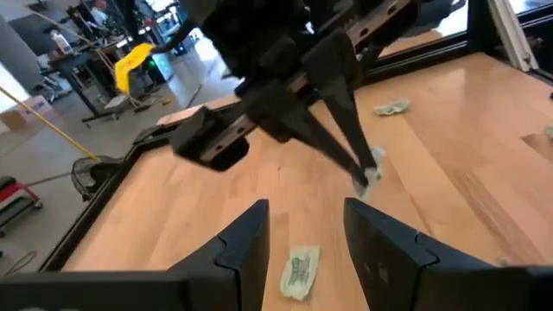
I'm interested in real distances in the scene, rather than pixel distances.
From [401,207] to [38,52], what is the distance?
4818mm

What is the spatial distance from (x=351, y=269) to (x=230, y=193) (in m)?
0.213

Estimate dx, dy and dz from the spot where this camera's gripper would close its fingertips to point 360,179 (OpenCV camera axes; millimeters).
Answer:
(33, -8, 37)

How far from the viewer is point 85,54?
379.9 centimetres

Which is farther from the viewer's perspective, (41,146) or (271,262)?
(41,146)

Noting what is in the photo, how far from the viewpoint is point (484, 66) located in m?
0.458

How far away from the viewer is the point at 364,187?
0.148 meters

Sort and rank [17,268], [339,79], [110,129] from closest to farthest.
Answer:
[339,79], [17,268], [110,129]

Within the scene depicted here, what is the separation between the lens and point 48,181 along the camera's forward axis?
2.846 meters

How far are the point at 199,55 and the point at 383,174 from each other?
17.408 ft

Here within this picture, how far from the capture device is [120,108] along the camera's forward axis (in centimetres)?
407.0

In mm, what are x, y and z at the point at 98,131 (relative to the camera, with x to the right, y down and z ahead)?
(-2359, -354, 3644)

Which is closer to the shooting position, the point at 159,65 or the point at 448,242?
the point at 448,242

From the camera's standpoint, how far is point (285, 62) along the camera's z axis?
0.169 meters

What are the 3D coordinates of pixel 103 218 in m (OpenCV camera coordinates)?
(-0.299, 0.101, 0.473)

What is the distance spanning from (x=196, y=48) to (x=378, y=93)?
5.445 m

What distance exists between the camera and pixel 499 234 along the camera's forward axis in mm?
242

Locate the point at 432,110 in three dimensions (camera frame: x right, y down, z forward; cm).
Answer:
(22.8, -7.2, 41.2)

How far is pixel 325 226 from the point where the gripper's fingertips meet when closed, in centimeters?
21.3

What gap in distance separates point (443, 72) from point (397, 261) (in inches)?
20.74

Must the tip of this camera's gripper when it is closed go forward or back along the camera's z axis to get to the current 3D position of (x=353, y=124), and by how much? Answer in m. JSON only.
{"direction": "forward", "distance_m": 0.041}

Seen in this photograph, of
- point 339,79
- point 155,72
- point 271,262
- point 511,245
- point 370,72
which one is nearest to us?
point 339,79

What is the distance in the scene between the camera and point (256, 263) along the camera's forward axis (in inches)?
3.02

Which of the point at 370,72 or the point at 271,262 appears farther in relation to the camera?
the point at 370,72

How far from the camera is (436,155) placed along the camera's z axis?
33.9 centimetres

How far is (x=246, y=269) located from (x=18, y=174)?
4.489m

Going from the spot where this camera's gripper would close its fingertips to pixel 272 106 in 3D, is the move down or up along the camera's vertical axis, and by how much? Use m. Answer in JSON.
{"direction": "up", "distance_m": 0.049}
